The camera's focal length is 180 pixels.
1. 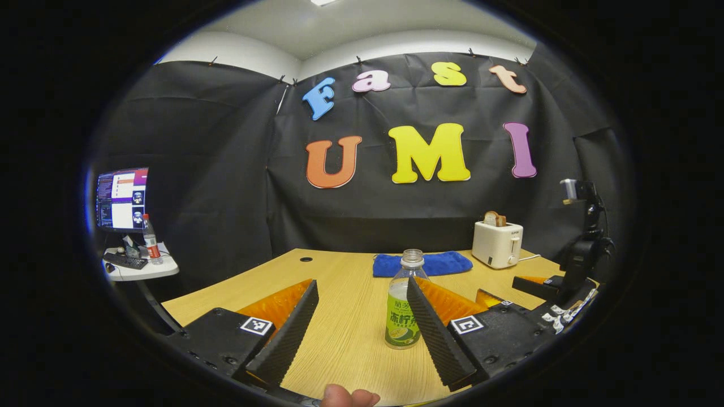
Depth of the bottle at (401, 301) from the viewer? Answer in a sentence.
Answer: It's roughly 180 millimeters from the lens.
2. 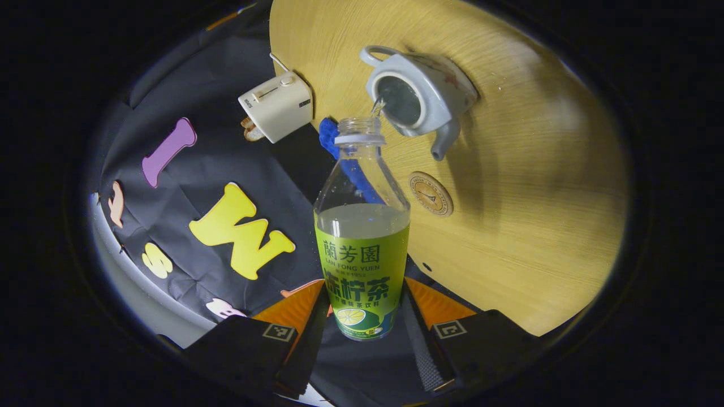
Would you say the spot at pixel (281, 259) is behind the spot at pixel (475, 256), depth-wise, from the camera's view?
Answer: Yes.
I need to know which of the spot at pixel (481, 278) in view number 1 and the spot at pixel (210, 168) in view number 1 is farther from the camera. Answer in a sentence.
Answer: It's the spot at pixel (210, 168) in view number 1.
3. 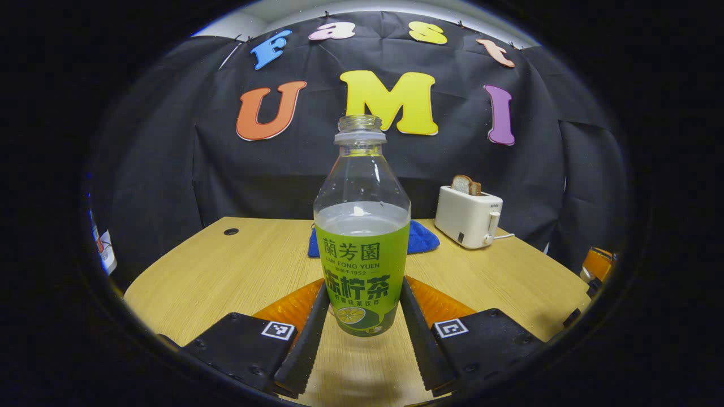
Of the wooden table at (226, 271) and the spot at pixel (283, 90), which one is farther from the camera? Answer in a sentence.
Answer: That would be the spot at pixel (283, 90).
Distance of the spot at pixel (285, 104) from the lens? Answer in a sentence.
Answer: I'd estimate 497 millimeters.
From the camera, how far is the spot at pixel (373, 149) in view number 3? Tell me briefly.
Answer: About 97 millimeters.
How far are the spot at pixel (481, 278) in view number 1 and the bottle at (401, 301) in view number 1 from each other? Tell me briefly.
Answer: 379 millimeters
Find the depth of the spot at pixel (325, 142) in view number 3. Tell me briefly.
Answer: About 527 millimeters from the camera.
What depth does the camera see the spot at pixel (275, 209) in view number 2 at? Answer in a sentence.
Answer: The spot at pixel (275, 209) in view number 2 sits about 529 millimeters away.
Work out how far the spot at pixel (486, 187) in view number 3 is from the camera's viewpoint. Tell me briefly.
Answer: Approximately 559 millimeters.
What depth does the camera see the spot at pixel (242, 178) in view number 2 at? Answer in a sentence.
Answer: The depth is 468 millimeters.
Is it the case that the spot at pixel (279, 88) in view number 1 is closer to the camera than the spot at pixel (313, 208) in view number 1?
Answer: No.
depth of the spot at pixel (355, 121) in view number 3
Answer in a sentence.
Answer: It's about 90 millimeters away.
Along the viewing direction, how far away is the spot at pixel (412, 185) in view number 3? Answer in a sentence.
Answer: It's about 552 millimeters away.
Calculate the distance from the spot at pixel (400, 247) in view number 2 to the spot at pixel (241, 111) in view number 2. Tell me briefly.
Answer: Looks like 643 millimeters.
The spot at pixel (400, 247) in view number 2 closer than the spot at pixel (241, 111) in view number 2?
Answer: Yes.
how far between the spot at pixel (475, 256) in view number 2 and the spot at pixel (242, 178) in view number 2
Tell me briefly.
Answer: Somewhere around 664 millimeters.
